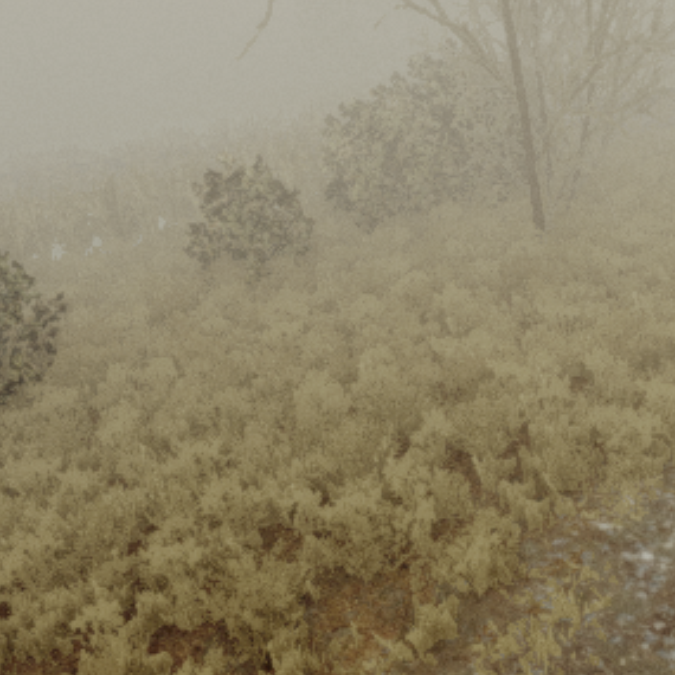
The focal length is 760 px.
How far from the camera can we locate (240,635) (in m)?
5.49

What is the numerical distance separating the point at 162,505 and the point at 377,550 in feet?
7.80

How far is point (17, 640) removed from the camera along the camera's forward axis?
6227 mm

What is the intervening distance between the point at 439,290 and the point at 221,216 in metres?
4.44

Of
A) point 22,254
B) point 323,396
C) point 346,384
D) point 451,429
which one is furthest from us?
point 22,254

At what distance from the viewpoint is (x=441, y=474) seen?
259 inches

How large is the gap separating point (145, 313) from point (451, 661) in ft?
28.3

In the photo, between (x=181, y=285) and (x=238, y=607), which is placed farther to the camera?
(x=181, y=285)

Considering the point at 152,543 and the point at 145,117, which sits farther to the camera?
the point at 145,117

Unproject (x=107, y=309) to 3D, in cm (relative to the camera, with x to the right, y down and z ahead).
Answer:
(-422, -56, 1406)

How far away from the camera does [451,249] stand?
12.8 meters

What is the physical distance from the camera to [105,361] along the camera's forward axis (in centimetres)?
1156

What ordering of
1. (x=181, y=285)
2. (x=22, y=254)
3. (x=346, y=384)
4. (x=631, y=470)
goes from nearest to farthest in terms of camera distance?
(x=631, y=470) → (x=346, y=384) → (x=181, y=285) → (x=22, y=254)

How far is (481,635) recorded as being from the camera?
18.0ft

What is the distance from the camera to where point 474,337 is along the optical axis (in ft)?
30.7

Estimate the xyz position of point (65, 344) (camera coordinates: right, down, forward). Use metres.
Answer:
(-4.26, 0.08, 12.00)

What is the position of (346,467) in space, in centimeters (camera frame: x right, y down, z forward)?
(10, 124, 738)

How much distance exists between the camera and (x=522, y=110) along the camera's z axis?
12.0 metres

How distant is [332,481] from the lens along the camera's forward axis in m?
7.54

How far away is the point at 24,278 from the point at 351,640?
23.1 ft

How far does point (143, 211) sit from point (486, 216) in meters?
10.1

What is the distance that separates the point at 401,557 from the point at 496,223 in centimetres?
876

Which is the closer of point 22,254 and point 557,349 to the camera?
point 557,349
